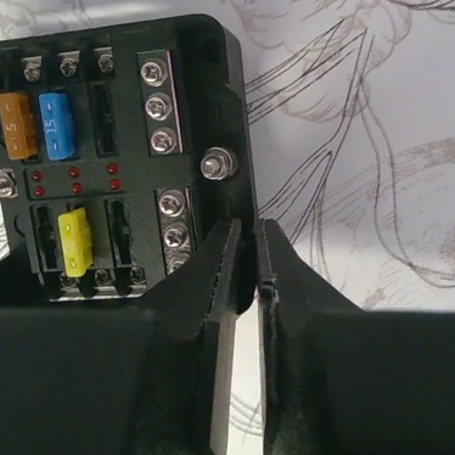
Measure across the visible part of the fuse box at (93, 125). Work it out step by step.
Actual span ≈ 8.2 cm
Edges: (80, 30), (117, 299)
Apparent span = √((117 − 80)² + (299 − 30)²) = 272 px
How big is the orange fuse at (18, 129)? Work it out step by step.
Actual span ≈ 1.9 cm
Edges: (11, 92), (25, 158)
Apparent span = √((25 − 11)² + (158 − 92)²) = 67 px
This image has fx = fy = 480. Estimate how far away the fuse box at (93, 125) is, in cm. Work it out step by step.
Depth = focal length × actual span ÷ apparent span = 480 × 8.2 ÷ 272 = 14.5 cm
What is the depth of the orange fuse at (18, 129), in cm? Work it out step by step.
Depth = focal length × actual span ÷ apparent span = 480 × 1.9 ÷ 67 = 13.6 cm
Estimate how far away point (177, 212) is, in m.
0.140
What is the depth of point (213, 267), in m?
0.100
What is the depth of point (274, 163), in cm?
16.3
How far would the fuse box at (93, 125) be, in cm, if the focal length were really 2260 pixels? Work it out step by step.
Depth = focal length × actual span ÷ apparent span = 2260 × 8.2 ÷ 272 = 68.1 cm
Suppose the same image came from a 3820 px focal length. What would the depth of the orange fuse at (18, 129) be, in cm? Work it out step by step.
Depth = focal length × actual span ÷ apparent span = 3820 × 1.9 ÷ 67 = 108.3 cm
